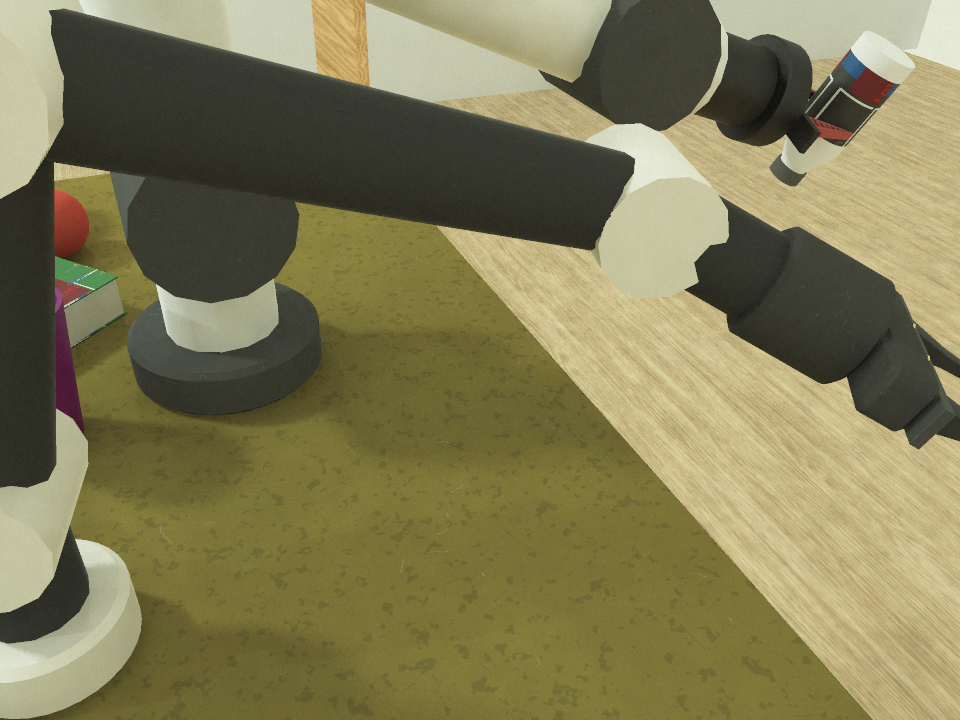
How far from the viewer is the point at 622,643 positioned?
43.3 cm

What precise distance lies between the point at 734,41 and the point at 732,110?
51 mm

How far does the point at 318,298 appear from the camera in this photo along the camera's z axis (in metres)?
0.701

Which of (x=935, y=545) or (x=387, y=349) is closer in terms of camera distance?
(x=387, y=349)

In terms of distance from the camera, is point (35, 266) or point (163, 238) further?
point (163, 238)

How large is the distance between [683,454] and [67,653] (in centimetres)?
173.0

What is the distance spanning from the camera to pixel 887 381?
15.46 inches

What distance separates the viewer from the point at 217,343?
22.45 inches

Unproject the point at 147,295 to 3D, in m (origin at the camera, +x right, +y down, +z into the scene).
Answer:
(-0.271, -0.053, 0.699)

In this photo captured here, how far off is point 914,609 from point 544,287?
1.344 metres

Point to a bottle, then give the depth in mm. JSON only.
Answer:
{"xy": [846, 102], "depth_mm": 709}

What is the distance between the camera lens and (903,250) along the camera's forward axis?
2838mm

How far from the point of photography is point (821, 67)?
178.46 inches

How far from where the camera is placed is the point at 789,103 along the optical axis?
2.181ft

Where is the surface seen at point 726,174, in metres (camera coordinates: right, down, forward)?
(0.958, -0.721, 3.331)

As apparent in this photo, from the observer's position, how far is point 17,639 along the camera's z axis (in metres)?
0.384

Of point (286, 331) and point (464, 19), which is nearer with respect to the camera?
point (464, 19)

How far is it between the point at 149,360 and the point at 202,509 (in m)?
0.120
